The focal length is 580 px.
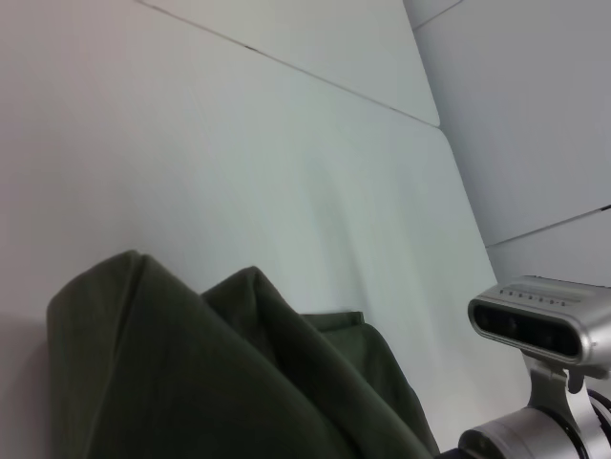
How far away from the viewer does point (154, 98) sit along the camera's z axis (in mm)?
420

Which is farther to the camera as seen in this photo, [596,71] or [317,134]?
[596,71]

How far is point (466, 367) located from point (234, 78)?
42.1 cm

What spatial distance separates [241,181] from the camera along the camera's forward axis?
0.47m

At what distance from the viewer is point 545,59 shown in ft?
2.82

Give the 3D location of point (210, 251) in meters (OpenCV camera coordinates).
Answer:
(-0.063, 0.013, 0.410)

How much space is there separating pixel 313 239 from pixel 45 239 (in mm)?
255

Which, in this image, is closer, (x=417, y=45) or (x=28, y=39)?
(x=28, y=39)

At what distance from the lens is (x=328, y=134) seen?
0.61 metres

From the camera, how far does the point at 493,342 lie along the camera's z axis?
2.539 feet

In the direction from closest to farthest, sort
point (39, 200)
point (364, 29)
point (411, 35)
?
point (39, 200) < point (364, 29) < point (411, 35)

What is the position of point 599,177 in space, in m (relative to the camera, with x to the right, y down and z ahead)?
(0.418, -0.078, 0.821)

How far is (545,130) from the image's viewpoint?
861 millimetres

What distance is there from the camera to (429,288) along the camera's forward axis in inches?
26.73

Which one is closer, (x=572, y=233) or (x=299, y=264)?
(x=299, y=264)

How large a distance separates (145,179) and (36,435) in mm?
172

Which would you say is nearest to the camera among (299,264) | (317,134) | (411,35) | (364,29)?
(299,264)

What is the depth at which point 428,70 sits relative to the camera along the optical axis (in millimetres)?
968

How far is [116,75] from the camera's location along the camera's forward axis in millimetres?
399

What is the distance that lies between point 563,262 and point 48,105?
2.431 feet

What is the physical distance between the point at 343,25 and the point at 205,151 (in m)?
0.39

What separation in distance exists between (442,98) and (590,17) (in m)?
0.23

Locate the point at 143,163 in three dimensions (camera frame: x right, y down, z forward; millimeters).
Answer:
(-104, -47, 390)
